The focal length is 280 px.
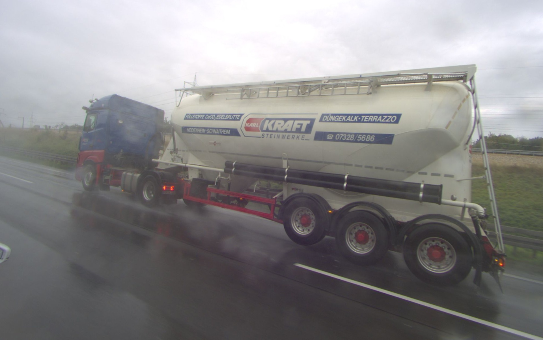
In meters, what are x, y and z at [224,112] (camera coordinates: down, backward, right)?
(-1.71, -7.61, -1.33)

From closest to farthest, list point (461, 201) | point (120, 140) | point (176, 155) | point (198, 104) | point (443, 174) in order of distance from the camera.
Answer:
point (461, 201), point (443, 174), point (198, 104), point (176, 155), point (120, 140)

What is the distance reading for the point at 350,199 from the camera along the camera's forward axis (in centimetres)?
615

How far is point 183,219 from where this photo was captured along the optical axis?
8.04m

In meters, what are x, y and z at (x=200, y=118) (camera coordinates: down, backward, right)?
(-1.61, -7.99, -2.05)

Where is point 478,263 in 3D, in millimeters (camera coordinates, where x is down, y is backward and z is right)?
(1353, -4603, 3392)

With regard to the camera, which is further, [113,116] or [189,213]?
[113,116]

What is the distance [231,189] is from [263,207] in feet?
5.44

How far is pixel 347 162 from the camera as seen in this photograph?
5.92 meters

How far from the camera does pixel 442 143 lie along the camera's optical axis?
5018mm

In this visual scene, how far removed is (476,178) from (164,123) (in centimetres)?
1079

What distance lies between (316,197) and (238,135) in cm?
255

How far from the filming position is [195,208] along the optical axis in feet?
27.7

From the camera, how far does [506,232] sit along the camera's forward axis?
4818 millimetres

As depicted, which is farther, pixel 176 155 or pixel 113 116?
pixel 113 116

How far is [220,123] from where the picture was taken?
24.8 ft

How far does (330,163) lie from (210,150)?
3632 millimetres

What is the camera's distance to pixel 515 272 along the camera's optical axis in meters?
4.95

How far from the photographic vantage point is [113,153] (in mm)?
10252

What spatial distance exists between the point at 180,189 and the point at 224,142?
2.05 meters

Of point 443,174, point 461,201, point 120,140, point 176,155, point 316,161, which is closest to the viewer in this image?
point 461,201

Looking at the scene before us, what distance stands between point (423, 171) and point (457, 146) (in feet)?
2.26

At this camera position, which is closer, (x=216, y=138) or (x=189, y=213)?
(x=216, y=138)
